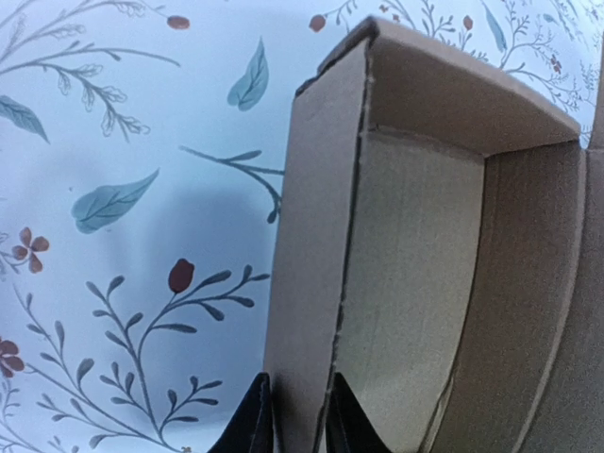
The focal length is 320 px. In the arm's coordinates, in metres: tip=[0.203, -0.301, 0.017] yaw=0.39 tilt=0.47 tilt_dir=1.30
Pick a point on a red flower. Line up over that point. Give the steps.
Red flower: pixel (24, 252)
Spot straight below the gripper: (300, 388)
Error right in the image ≈ -0.092 m
Error up in the image ≈ 0.043 m
Image right, in the arm's axes = (cos(yaw), sin(yaw)) = (cos(0.39), sin(0.39)) = (0.925, 0.380)
Image up, in the arm's axes = (-sin(yaw), cos(yaw)) = (-0.380, 0.925)
Move = error right × image right + error up × image up = -0.092 × (0.925, 0.380) + 0.043 × (-0.380, 0.925) = (-0.101, 0.005) m
New position = tip + move = (0.203, -0.301) + (-0.101, 0.005) = (0.102, -0.296) m
Length of the move = √((-0.101)² + 0.005²) = 0.101 m
Lined up to begin with (within 0.02 m)? 0.101 ≥ 0.02, so no
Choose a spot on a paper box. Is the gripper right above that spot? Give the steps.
Paper box: pixel (439, 269)
Spot straight below the gripper: (300, 388)
Error right in the image ≈ 0.058 m
Error up in the image ≈ 0.033 m
Image right, in the arm's axes = (cos(yaw), sin(yaw)) = (cos(0.39), sin(0.39)) = (0.925, 0.380)
Image up, in the arm's axes = (-sin(yaw), cos(yaw)) = (-0.380, 0.925)
Move = error right × image right + error up × image up = 0.058 × (0.925, 0.380) + 0.033 × (-0.380, 0.925) = (0.041, 0.053) m
New position = tip + move = (0.203, -0.301) + (0.041, 0.053) = (0.244, -0.248) m
Length of the move = √(0.041² + 0.053²) = 0.067 m
Lined up (within 0.02 m)? 0.067 ≥ 0.02, so no
